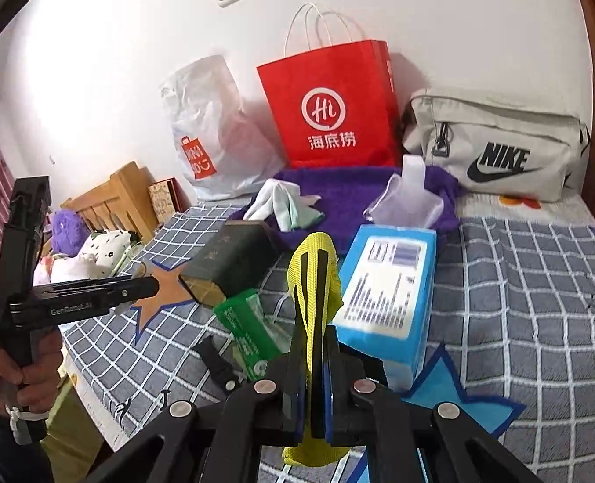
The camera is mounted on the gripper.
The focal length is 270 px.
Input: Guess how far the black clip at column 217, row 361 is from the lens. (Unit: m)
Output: ~0.277 m.
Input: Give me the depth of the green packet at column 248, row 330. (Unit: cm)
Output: ~26.8 cm.
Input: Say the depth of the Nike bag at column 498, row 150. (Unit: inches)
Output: ~13.1 in.
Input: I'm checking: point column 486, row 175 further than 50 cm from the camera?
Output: No.
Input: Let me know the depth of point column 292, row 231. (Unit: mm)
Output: ~379 mm.
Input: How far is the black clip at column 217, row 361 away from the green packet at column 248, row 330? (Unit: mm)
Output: ~59 mm.
